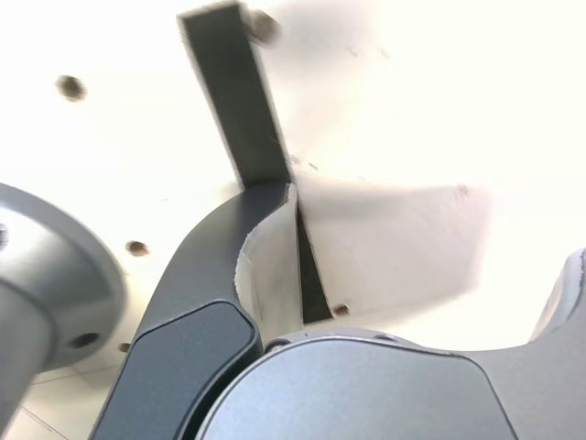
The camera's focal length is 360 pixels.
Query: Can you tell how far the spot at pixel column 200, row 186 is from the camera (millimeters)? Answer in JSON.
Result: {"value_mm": 139}
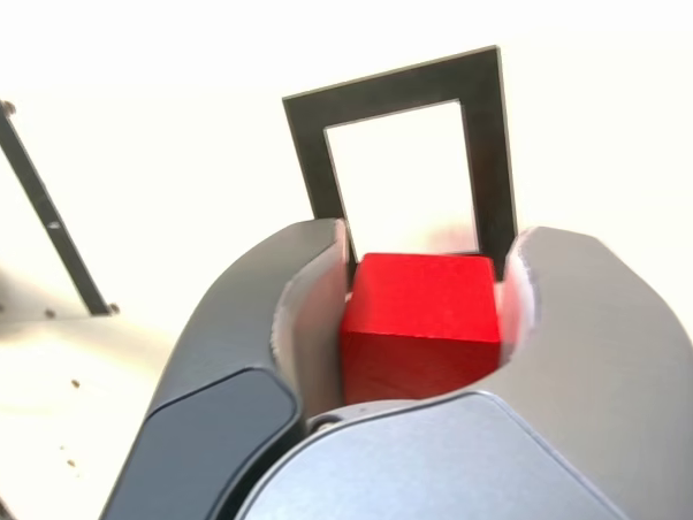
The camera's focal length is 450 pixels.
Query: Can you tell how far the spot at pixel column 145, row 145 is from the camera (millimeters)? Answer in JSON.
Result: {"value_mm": 244}
